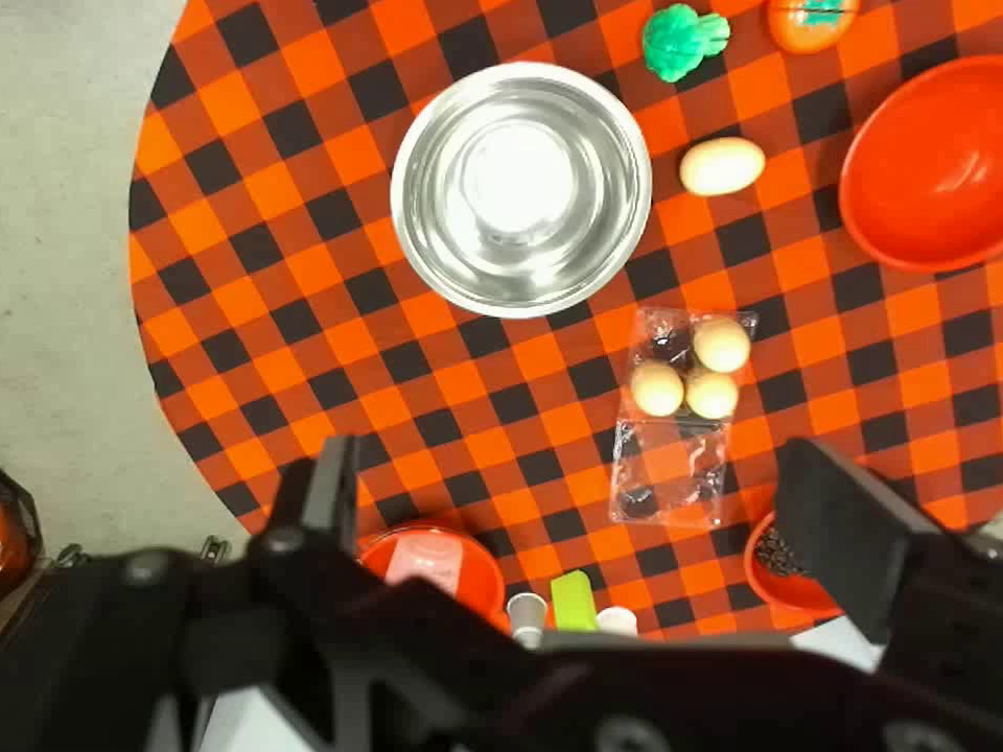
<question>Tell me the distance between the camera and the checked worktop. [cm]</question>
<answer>74.1 centimetres</answer>
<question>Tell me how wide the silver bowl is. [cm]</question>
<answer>20.3 centimetres</answer>
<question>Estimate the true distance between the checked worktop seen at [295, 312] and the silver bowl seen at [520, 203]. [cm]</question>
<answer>24.1 centimetres</answer>
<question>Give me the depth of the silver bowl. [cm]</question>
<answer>65.1 centimetres</answer>
